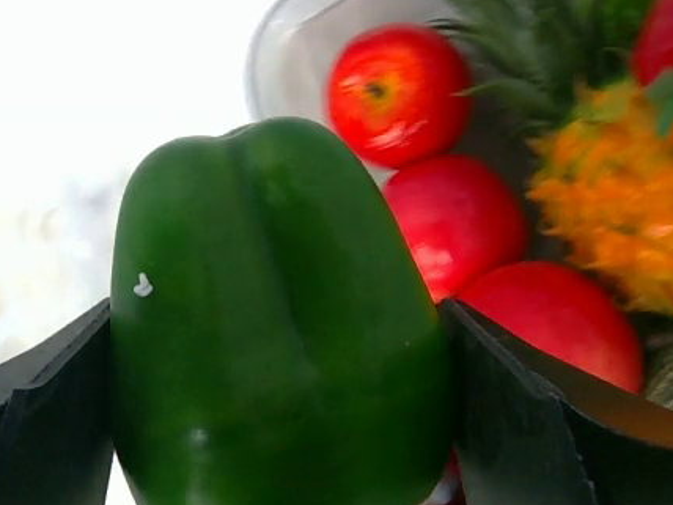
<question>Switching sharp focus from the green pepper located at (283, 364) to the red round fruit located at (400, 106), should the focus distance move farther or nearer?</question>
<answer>farther</answer>
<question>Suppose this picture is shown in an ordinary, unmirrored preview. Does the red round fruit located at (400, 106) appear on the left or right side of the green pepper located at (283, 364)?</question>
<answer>right</answer>
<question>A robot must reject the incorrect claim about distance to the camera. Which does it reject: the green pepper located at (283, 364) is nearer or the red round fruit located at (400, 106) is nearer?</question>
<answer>the red round fruit is nearer</answer>
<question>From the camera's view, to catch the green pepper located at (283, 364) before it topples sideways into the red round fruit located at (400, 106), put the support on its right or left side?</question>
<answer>right</answer>
